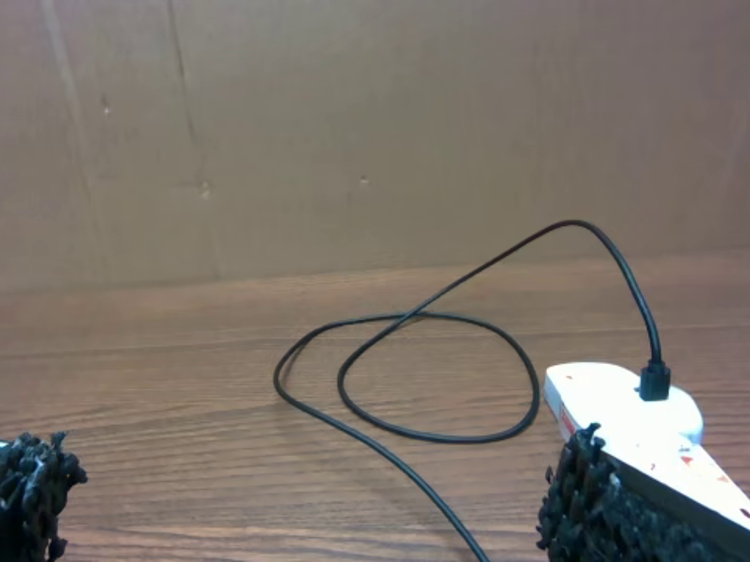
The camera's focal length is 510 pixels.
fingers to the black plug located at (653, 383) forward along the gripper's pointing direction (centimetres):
17
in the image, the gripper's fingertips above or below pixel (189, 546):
above
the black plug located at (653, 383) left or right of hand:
right
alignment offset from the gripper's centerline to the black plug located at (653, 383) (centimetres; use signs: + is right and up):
[20, -10]
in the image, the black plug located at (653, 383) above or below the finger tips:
above
